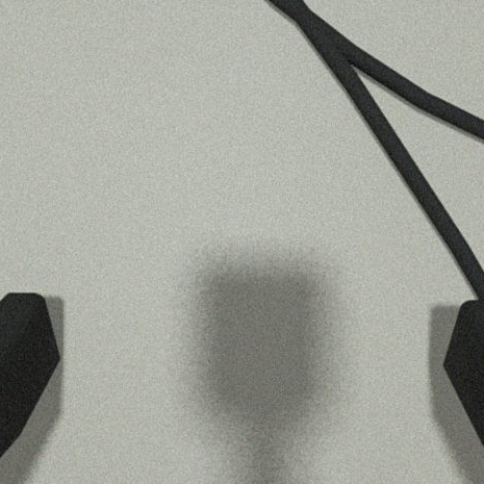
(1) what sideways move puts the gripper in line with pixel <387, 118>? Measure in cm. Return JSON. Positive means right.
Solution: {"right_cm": 3.3}
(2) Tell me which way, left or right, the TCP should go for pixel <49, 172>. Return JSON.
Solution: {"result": "left"}
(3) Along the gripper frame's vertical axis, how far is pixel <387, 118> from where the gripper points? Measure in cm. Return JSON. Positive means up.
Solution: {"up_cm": 3.7}
